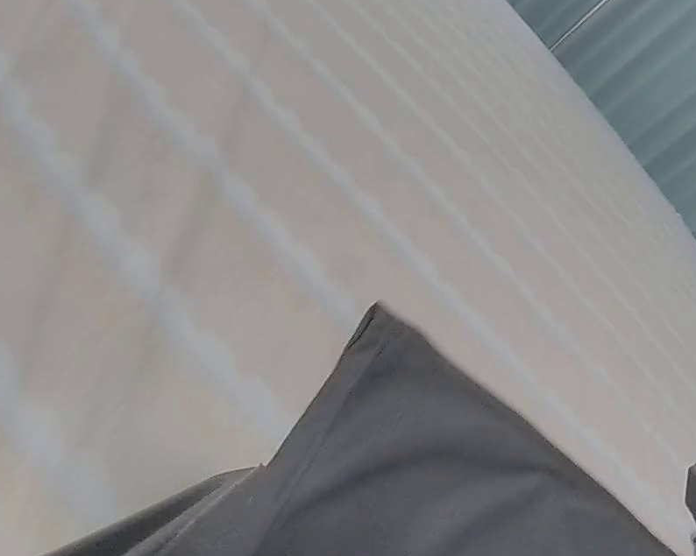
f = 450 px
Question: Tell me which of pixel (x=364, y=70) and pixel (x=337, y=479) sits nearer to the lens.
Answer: Out of pixel (x=364, y=70) and pixel (x=337, y=479), closest to the camera is pixel (x=337, y=479).

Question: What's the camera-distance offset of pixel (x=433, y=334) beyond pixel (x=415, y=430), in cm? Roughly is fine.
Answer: Relative to pixel (x=415, y=430), pixel (x=433, y=334) is further back by 5 cm.

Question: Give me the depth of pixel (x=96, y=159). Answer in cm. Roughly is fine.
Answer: Pixel (x=96, y=159) lies at roughly 23 cm from the camera.

